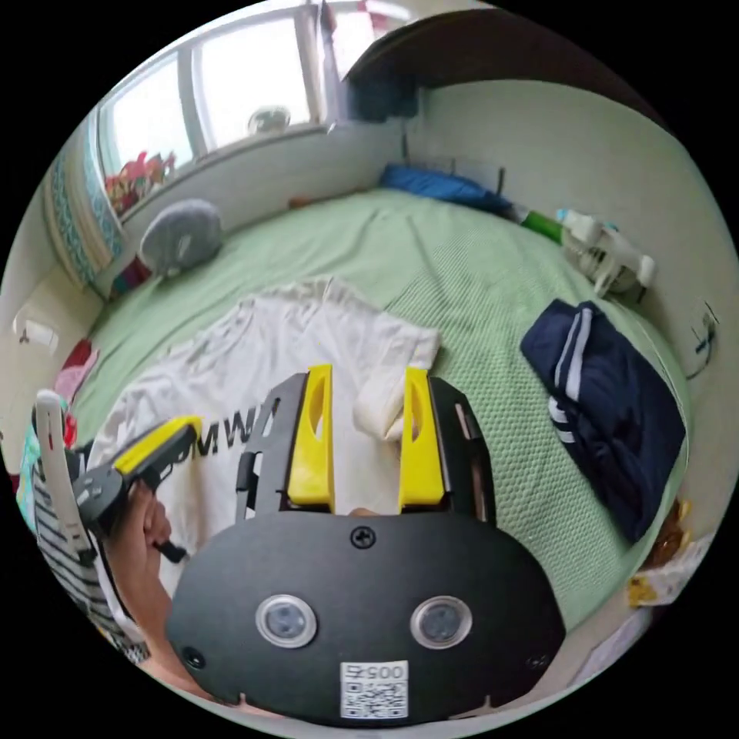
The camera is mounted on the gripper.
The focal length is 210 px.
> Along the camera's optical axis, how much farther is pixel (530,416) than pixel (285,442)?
11.3 centimetres
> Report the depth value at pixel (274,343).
28.4 centimetres
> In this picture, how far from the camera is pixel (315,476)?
6.4 centimetres
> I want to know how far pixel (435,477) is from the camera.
6.4 centimetres
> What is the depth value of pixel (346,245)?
45.6 centimetres
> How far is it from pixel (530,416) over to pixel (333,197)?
128.6 centimetres
